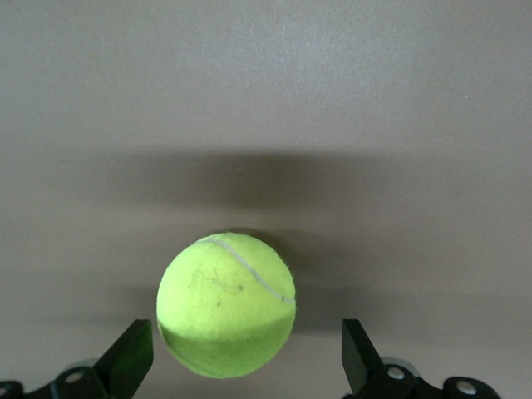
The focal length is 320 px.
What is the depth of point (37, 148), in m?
0.17
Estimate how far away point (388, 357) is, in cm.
19.5
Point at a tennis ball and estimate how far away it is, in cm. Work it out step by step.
Pixel: (226, 302)
Endpoints: (226, 233), (226, 377)
Size in pixels = 377 - 233 = 144 px
Actual size: about 6.2 cm
Depth = focal length * actual size / size in pixels = 320 * 6.2 / 144 = 13.8 cm
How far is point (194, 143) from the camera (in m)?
0.16
